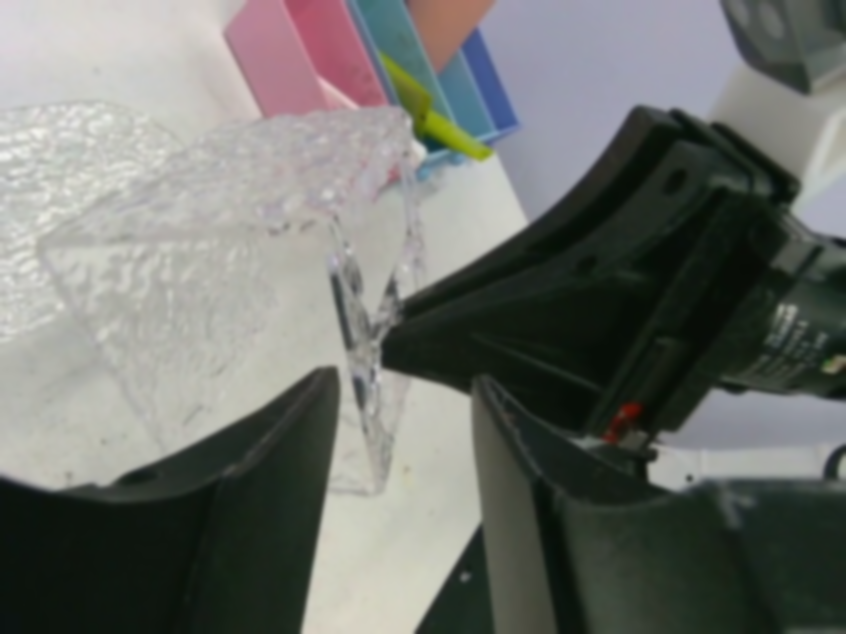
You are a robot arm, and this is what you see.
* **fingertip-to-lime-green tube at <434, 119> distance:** 0.40 metres
